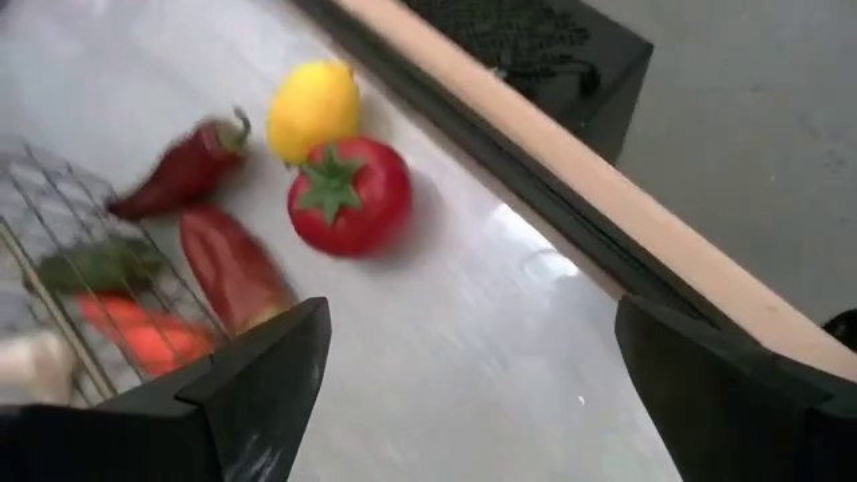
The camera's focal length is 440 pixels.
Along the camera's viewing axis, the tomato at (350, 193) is 0.212 meters out.
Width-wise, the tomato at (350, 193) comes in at 0.064 meters.
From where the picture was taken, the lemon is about 0.248 meters away.
